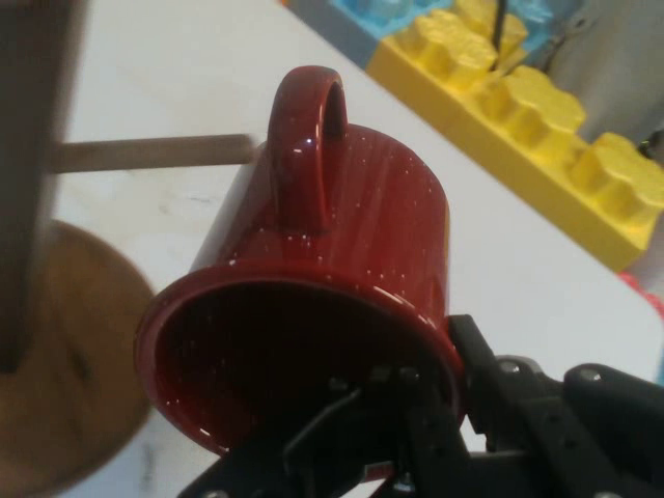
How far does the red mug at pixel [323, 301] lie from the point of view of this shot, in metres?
The red mug at pixel [323, 301] sits about 0.215 m away.
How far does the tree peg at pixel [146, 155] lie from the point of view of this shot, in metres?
The tree peg at pixel [146, 155] sits about 0.199 m away.
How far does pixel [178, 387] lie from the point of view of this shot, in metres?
Pixel [178, 387] sits about 0.181 m away.
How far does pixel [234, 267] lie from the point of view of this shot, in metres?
Pixel [234, 267] sits about 0.141 m away.
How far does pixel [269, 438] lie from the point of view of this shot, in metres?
Pixel [269, 438] sits about 0.120 m away.
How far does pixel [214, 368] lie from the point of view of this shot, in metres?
Pixel [214, 368] sits about 0.196 m away.
